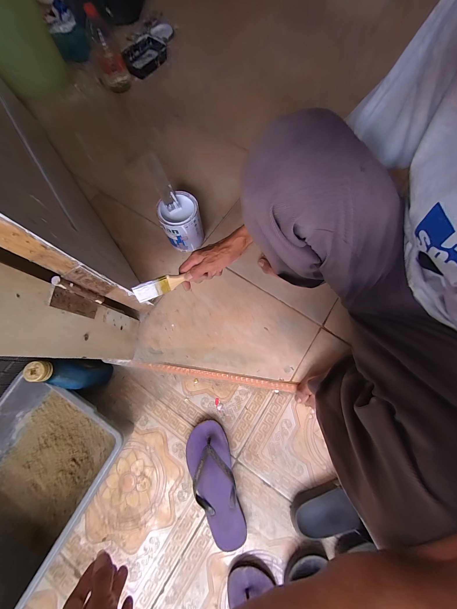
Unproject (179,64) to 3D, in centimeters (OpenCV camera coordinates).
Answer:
(-20.8, -101.5, 92.4)

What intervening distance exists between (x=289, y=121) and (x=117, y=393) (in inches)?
27.04

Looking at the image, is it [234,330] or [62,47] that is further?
[62,47]

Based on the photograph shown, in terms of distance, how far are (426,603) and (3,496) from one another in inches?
34.61

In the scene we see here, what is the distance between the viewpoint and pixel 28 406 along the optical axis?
1.876 feet

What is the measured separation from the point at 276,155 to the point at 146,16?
1440 millimetres

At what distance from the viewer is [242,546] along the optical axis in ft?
1.67

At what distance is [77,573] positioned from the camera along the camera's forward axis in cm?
51.6

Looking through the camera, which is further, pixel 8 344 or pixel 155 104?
pixel 155 104

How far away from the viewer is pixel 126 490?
0.55 meters

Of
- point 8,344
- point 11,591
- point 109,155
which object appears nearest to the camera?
point 8,344

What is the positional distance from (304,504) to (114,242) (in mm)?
833

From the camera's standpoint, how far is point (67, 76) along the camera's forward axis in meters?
0.87

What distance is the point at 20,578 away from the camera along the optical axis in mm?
468

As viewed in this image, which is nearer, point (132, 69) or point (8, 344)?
point (8, 344)

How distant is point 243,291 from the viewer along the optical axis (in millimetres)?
600

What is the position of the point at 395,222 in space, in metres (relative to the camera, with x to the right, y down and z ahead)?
(0.218, -0.107, 0.286)

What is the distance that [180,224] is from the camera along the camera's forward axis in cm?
53.2

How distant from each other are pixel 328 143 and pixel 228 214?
0.51 metres

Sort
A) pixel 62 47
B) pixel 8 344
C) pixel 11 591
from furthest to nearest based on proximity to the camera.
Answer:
pixel 62 47, pixel 11 591, pixel 8 344

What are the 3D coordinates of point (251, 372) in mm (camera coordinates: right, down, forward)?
(56, 170, 544)

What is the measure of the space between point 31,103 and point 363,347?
1.32 meters

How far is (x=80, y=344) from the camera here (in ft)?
1.24
